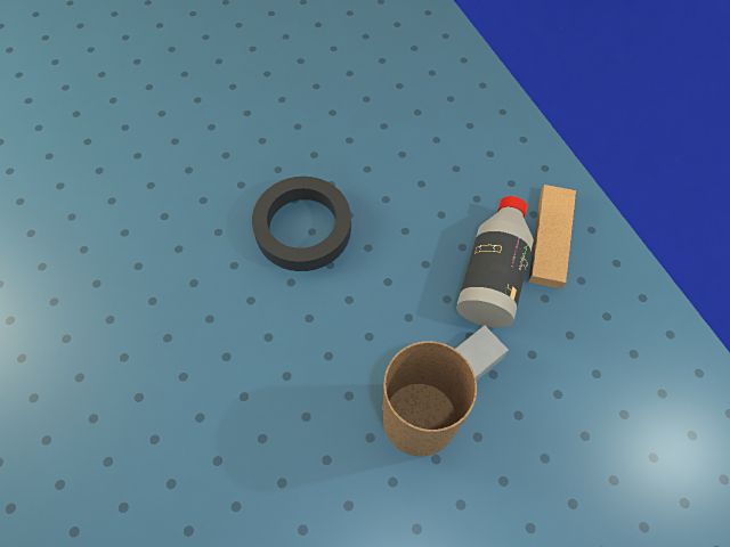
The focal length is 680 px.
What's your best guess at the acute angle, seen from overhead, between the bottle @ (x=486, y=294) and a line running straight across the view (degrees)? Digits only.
72
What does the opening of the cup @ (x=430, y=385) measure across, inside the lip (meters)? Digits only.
0.074
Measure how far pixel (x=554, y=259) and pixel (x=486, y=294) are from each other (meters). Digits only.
0.112
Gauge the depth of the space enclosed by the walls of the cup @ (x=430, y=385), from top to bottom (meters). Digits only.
0.113
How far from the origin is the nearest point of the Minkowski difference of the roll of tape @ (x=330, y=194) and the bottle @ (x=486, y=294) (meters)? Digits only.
0.134
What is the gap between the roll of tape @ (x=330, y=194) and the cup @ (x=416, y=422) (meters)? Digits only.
0.159
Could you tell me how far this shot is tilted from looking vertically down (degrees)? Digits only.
26
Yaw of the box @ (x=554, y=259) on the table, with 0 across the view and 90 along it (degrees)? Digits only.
77
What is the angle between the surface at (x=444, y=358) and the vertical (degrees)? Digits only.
1
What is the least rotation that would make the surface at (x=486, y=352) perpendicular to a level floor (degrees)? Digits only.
90
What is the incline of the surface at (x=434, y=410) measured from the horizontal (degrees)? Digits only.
0
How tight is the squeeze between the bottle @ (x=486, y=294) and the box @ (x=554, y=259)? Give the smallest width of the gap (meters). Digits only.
0.008
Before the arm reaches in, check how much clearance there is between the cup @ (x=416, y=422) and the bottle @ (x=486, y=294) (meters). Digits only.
0.079
